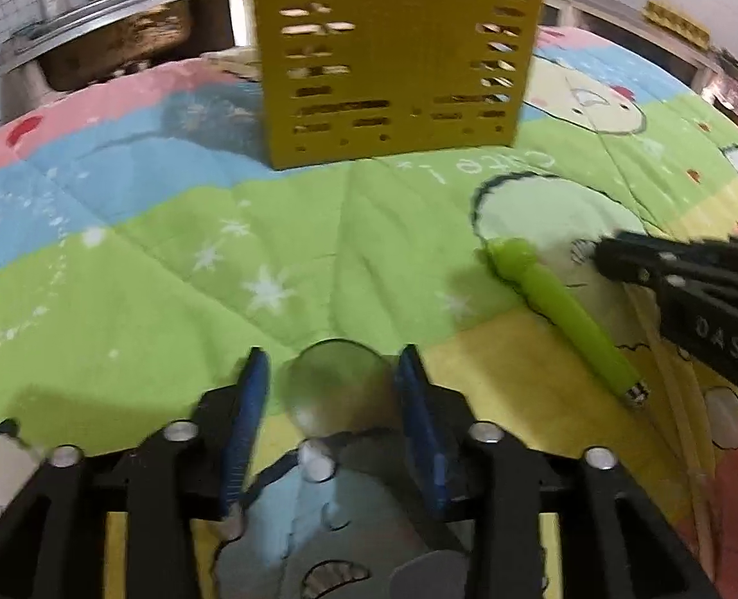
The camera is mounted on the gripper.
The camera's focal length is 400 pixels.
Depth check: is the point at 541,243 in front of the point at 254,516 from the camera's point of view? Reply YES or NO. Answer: NO
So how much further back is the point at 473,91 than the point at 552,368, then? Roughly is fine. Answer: 6 centimetres
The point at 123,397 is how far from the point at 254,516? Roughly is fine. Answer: 6 centimetres
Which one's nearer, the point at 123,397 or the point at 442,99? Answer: The point at 123,397
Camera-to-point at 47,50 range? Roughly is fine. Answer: 49 centimetres
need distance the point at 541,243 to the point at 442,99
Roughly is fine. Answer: 9 centimetres
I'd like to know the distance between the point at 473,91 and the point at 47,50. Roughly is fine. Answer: 87 centimetres
